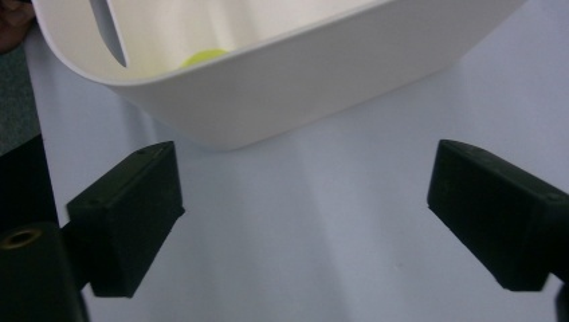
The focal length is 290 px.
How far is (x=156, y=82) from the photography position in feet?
0.33

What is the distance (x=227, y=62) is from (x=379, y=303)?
0.684ft

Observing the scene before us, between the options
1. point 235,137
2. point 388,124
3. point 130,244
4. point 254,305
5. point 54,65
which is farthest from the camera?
point 54,65

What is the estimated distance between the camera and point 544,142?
0.24 m

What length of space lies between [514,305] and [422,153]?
0.13 metres

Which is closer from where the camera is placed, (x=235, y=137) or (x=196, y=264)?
(x=235, y=137)

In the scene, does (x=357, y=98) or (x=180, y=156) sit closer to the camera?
(x=357, y=98)

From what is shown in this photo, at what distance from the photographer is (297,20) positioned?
25.9cm

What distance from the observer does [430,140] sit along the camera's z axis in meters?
0.24

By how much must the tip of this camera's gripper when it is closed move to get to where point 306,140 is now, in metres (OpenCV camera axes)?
(0.010, -0.024, 0.134)

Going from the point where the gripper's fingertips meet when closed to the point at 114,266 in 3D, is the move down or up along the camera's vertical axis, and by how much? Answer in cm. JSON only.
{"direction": "down", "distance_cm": 1.7}

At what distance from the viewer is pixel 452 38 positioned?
16.7 cm

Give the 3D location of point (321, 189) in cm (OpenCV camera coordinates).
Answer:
(3.1, 2.4, 23.9)

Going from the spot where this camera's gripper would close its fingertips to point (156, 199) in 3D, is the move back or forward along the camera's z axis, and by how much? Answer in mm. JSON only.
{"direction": "back", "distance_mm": 32}

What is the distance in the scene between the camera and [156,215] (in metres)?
0.08

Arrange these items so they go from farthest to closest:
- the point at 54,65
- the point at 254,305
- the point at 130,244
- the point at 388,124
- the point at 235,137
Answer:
1. the point at 54,65
2. the point at 388,124
3. the point at 254,305
4. the point at 235,137
5. the point at 130,244

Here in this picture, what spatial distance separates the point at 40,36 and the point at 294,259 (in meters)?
0.31

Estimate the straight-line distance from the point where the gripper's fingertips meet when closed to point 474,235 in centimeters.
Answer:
5.6

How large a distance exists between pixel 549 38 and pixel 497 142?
0.361 feet

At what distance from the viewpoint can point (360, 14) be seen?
0.336 ft

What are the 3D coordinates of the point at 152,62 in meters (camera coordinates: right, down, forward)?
(-0.095, -0.071, 0.209)

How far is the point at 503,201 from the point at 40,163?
478mm

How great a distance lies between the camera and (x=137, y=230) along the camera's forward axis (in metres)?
0.07

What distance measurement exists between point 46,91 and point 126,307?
206 millimetres

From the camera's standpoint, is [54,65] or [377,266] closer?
[377,266]

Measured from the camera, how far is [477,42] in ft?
0.63

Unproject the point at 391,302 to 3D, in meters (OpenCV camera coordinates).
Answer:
(0.082, 0.108, 0.221)
